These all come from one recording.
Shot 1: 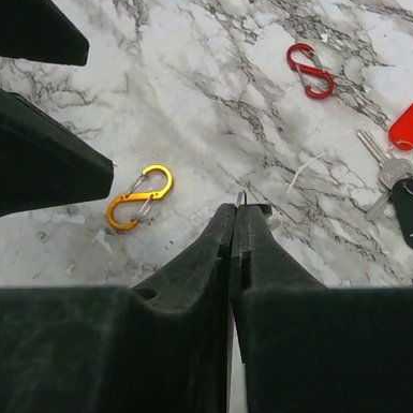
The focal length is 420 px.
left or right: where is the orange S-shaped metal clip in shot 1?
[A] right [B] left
B
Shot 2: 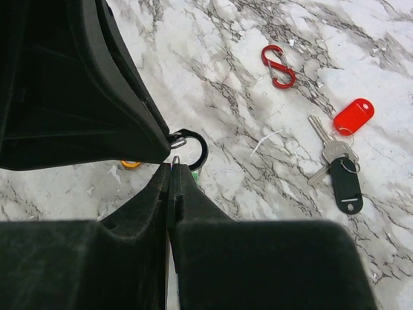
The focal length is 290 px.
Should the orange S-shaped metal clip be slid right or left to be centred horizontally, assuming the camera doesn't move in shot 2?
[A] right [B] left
B
